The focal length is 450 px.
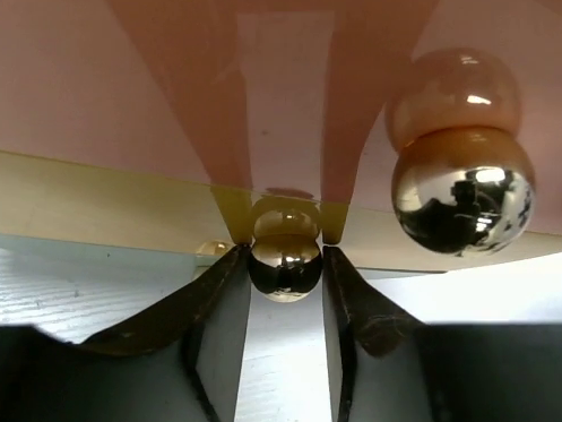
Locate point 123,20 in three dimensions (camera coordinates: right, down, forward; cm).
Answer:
(-2.0, -2.4, 5.7)

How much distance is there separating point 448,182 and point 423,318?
275 millimetres

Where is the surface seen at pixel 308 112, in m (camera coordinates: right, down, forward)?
(0.005, -0.017, 0.075)

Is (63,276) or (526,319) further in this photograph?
(526,319)

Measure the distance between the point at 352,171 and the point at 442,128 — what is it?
26mm

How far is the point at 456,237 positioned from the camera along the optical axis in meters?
0.07

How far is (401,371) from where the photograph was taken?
0.04m

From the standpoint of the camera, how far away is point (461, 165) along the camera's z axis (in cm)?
6.7

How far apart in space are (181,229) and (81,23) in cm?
8.8

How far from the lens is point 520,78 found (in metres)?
0.06

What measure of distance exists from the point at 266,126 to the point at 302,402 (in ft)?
0.76

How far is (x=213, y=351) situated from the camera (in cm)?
9.0

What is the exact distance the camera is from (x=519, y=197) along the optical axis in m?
0.07

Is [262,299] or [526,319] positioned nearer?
[262,299]

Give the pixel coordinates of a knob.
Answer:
[285,256]

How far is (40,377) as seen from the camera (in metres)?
0.04

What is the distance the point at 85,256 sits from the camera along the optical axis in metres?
0.24

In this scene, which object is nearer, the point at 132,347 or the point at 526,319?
the point at 132,347
